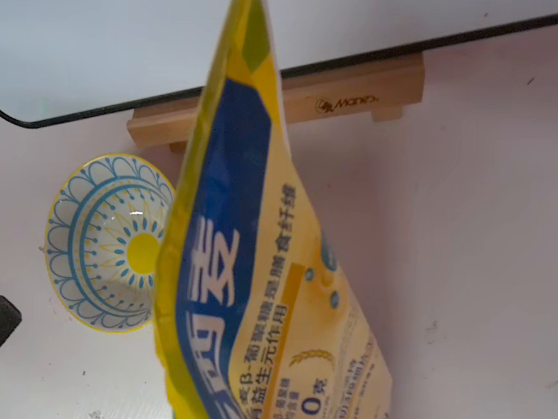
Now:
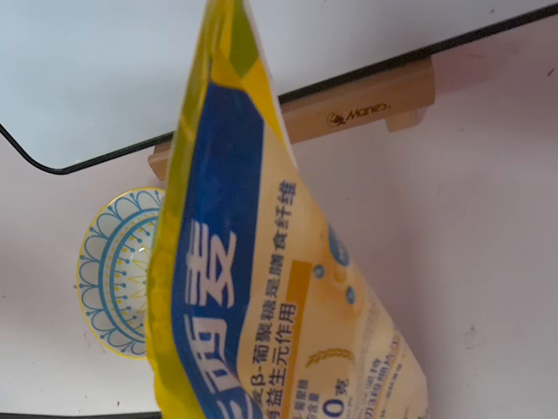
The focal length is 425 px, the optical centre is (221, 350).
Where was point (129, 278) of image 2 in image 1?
[100, 245]
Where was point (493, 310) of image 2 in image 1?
[455, 309]
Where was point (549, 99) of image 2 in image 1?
[527, 108]
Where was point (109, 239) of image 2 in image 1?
[80, 203]
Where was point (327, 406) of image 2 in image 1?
[305, 404]
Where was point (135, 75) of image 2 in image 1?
[118, 32]
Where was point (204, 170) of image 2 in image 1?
moved
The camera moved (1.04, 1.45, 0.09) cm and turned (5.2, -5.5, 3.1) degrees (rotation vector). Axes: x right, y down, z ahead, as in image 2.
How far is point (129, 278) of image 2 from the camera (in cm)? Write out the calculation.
Same point in image 1: (100, 245)
Lens distortion: small, but non-square pixels can throw off triangulation
Depth ≈ 37.1 cm
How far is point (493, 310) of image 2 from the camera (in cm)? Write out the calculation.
Same point in image 1: (455, 309)
Lens distortion: small
With the camera's turn undone = (455, 309) rotated by (-5.2, 5.5, -3.1) degrees = (508, 332)
Shift in y = 332 - 310 = 22 px
Pixels from centre = 332 - 350 = -18 px
Depth = (focal length · move down - pixels from centre · move ahead) / shift = (425 · 1.45 - (-18) · 0.09) / 22 = (616.25 - (-1.62)) / 22 = 617.87 / 22 = 28.1 cm
